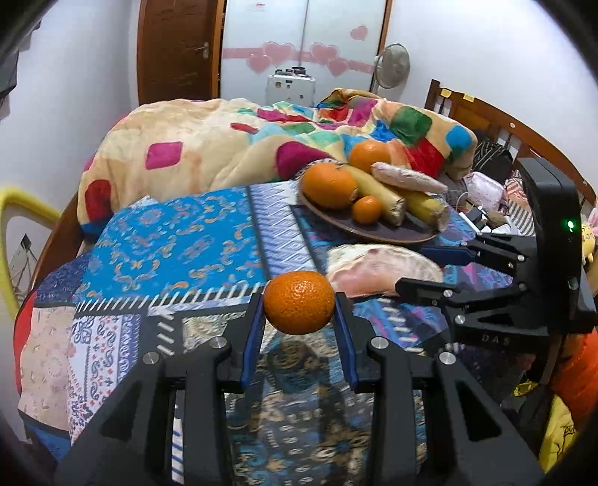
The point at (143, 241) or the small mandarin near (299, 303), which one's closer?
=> the small mandarin near (299, 303)
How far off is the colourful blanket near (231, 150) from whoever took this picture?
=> around 47.7 cm
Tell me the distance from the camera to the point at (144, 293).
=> around 16.6 cm
